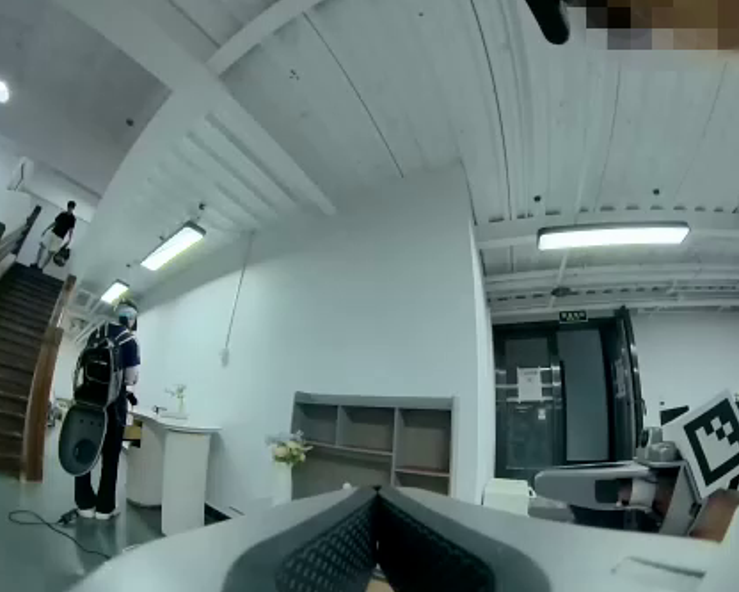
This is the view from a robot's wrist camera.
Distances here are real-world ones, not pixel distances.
The vector from pixel x=450, y=402 to pixel x=418, y=354 has a length of 1.0 feet.
The actual distance between pixel x=301, y=315 and pixel x=542, y=374 is close to 10.4 feet.
The camera is separated from pixel x=484, y=237 by 7.2 feet.
The camera is separated from pixel x=450, y=402 by 3.4 feet.
The segment joining pixel x=219, y=269 and pixel x=484, y=237 has a length of 8.4 feet.
Pixel x=418, y=354 lies at roughly 4.2 feet from the camera.
From the lens, pixel x=542, y=374 is about 10.1 feet away.
The range from the camera to pixel x=219, y=269 is 8.7 feet.
